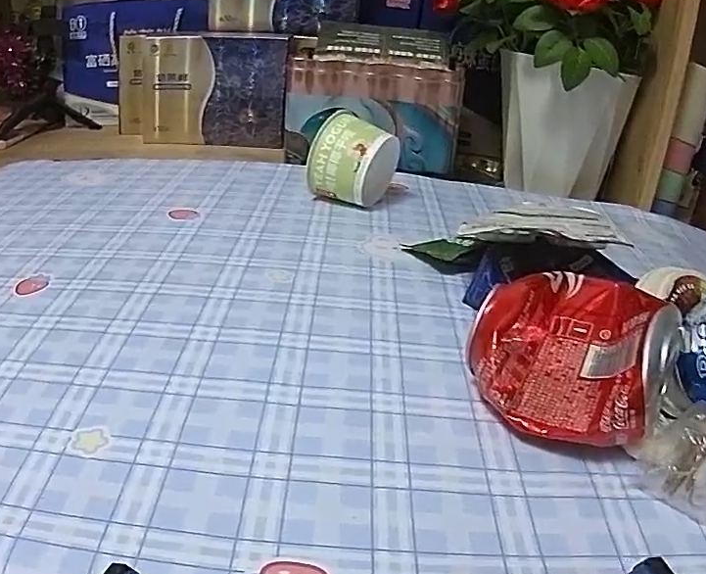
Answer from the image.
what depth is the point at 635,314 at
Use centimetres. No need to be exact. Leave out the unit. 26
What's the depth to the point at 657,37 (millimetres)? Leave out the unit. 635
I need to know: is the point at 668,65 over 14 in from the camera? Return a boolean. True
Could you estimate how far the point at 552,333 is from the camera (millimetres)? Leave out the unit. 279
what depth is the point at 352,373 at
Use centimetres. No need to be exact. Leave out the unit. 31
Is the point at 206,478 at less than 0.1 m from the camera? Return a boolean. False
